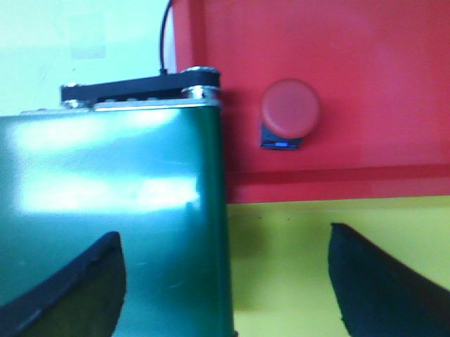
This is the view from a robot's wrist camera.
Across and up/down, how far is the red tray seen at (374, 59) from where the TCP is pointing?
1: left: 12.4 cm, down: 4.7 cm
2: left: 12.4 cm, up: 4.7 cm
3: right: 12.4 cm, up: 4.7 cm
4: right: 12.4 cm, down: 4.7 cm
Answer: 3
wrist view, fingers at the red button, up or down?
1: up
2: down
Answer: 1
Tell me how much farther the gripper must advance to line up with the red button.
1: 7.2 cm
2: 11.4 cm
Answer: 2
how much left or right till im lined up with the red button
1: left: 3.9 cm
2: right: 3.9 cm
Answer: 2
